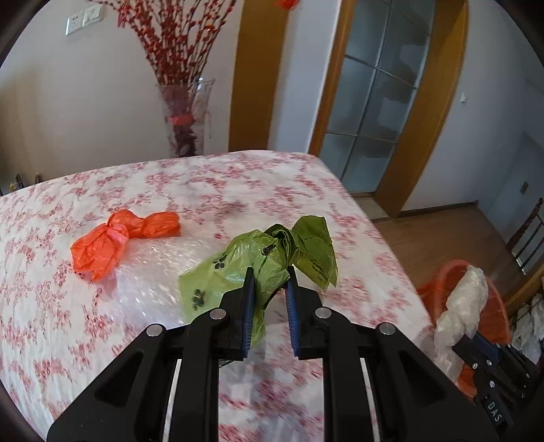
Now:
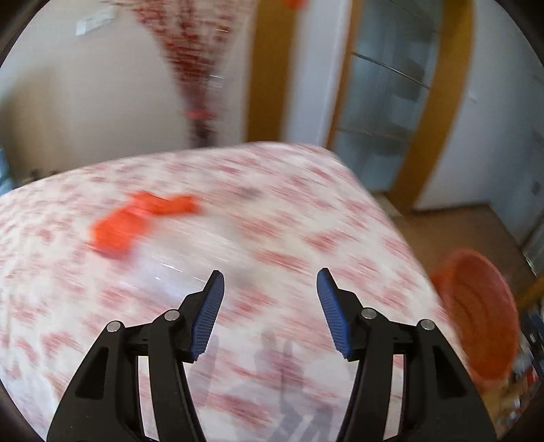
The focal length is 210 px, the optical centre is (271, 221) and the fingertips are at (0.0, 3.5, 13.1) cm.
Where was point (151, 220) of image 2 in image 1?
[131, 242]
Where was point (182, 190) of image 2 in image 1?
[163, 205]
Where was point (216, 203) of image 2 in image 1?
[198, 220]
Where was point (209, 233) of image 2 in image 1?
[190, 255]
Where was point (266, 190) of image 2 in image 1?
[252, 205]
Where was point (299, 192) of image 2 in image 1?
[286, 206]
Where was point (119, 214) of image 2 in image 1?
[99, 232]
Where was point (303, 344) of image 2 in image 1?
[290, 374]
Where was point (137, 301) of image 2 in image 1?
[120, 330]
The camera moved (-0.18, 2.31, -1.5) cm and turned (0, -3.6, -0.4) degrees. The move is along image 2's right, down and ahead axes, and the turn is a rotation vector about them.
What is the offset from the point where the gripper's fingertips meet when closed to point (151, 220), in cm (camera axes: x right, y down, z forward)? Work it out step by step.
Same point in image 1: (131, 242)
Lens distortion: too large to triangulate
Depth by eye ≈ 19.9 cm
Right of the camera ≈ -12.9 cm
Down from the camera ≈ 0.0 cm
Offset = (right, down, depth) - fingertips = (-12.9, 0.0, 19.9) - (0.0, 3.5, 13.1) = (-12.9, -3.5, 6.8) cm
Between the fingers? no
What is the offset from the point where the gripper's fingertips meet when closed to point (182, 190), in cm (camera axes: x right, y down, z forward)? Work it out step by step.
Same point in image 1: (163, 205)
Lens distortion: significant, but it mostly cancels in the depth
Corrected for the turn = (163, 205) rotated by (0, 3.6, 0.4) degrees = (179, 205)
Parallax in y = 205 - 190 = 15 px
Pixels from centre = 205 - 221 = -16 px
Depth = (focal length * move down - pixels from centre * move ahead) / parallax = (210 * 2.31 - (-16) * (-1.5)) / 15 = (485.1 - 24) / 15 = 461.1 / 15 = 30.7 cm
Right of the camera ≈ -14.0 cm
Down from the camera ≈ -4.8 cm
Offset = (right, down, depth) - fingertips = (-14.0, -4.8, 30.7) - (0.0, 3.5, 13.1) = (-14.0, -8.3, 17.6) cm
Between the fingers? no
